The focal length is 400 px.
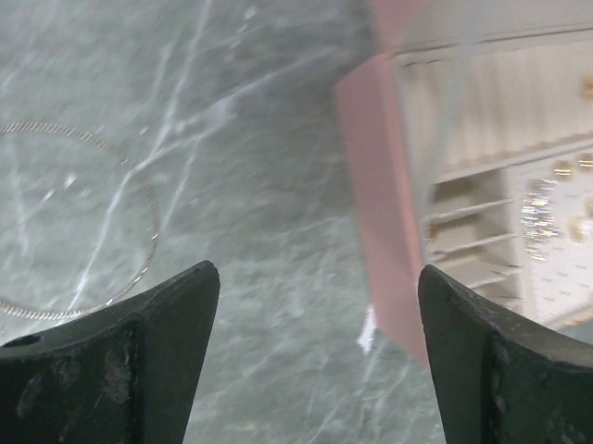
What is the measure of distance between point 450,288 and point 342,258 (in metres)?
0.166

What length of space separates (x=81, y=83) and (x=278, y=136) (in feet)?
0.371

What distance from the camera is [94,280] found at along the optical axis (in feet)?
0.800

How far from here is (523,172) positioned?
0.215m

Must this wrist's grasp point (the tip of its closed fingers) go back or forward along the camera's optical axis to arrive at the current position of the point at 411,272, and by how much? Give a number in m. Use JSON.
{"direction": "forward", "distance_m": 0.057}

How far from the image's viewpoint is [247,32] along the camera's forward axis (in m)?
0.249

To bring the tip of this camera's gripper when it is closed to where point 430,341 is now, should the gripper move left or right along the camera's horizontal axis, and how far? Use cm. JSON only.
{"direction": "right", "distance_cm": 3.5}

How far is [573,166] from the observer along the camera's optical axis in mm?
224

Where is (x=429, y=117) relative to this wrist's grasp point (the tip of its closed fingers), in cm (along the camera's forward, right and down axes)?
(5.7, 6.3, -7.4)

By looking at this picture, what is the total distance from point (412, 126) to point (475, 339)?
0.465 feet

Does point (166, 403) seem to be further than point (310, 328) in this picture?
No

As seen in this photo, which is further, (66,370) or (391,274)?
(391,274)

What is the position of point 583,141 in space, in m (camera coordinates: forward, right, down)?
(0.223, 0.172, -0.049)

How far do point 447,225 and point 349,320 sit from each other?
0.328 ft

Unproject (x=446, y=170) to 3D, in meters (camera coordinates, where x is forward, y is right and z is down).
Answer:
(0.207, 0.080, -0.027)

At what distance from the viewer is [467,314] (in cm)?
9.2

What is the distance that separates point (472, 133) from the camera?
0.702 ft

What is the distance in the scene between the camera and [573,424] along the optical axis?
5.3 cm

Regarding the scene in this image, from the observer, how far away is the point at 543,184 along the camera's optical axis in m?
0.219

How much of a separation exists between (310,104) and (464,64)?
9.7 cm

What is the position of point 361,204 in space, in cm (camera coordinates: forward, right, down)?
(26.1, 4.3, -1.1)

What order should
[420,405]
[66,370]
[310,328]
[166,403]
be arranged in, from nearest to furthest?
[66,370] → [166,403] → [310,328] → [420,405]

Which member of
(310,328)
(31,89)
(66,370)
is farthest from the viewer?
(310,328)

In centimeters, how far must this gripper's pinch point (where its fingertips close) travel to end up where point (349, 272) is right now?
13.4

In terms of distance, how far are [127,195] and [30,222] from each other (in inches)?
2.04

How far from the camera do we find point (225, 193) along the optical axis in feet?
0.838

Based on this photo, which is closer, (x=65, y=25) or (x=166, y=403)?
(x=166, y=403)
